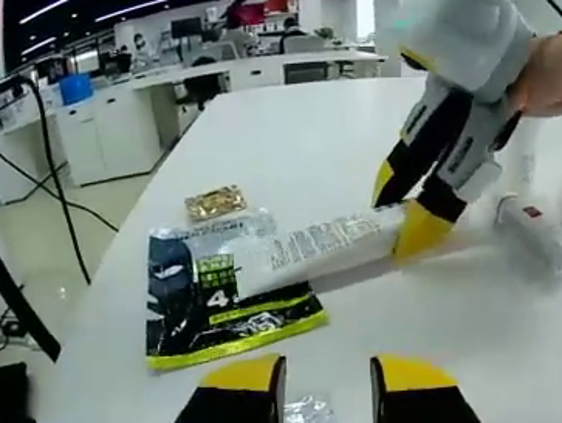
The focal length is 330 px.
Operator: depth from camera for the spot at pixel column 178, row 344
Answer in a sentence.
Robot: From where the picture was taken, the spot at pixel column 178, row 344 is about 187 mm away.
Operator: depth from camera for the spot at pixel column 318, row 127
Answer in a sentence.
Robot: From where the picture was taken, the spot at pixel column 318, row 127 is about 551 mm away.
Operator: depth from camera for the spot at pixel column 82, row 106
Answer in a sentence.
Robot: From where the picture was taken, the spot at pixel column 82, row 106 is about 2177 mm away.
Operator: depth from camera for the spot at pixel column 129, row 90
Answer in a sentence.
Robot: From where the picture was taken, the spot at pixel column 129, row 90 is about 2187 mm away.
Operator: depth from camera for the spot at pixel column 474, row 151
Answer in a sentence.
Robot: From where the picture was taken, the spot at pixel column 474, row 151 is about 169 mm away.
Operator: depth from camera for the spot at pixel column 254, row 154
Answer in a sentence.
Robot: From where the picture was taken, the spot at pixel column 254, row 154 is about 471 mm away.
